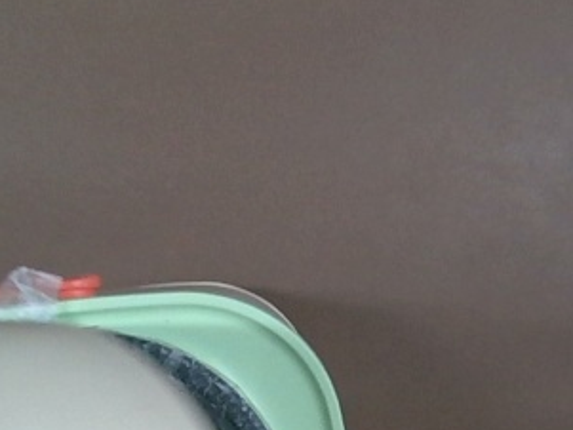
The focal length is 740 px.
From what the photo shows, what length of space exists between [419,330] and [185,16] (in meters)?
0.223

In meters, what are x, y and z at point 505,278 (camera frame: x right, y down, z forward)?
(0.133, 0.038, 0.435)

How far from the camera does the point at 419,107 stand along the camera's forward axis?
43.7 cm

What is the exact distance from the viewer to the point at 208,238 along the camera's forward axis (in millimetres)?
431

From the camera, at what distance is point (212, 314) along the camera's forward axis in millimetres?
256

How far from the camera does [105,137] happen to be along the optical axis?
1.418 ft

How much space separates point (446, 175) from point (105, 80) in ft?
0.651

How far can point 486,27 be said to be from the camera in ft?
1.442

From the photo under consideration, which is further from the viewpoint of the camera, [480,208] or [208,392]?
[480,208]

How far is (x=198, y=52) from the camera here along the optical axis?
1.426 feet

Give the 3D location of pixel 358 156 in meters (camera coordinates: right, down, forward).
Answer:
(0.043, -0.033, 0.435)

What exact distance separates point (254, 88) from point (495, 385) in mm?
228

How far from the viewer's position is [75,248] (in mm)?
429

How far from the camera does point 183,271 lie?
430mm

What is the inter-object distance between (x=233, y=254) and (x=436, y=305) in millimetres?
124

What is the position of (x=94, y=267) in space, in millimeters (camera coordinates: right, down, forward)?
(-106, 30, 429)

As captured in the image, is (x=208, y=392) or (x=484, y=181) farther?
(x=484, y=181)

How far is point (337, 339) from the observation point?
431 millimetres

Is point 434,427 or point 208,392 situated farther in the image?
point 434,427

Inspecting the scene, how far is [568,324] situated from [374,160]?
0.158 metres

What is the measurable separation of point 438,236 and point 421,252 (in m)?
0.014
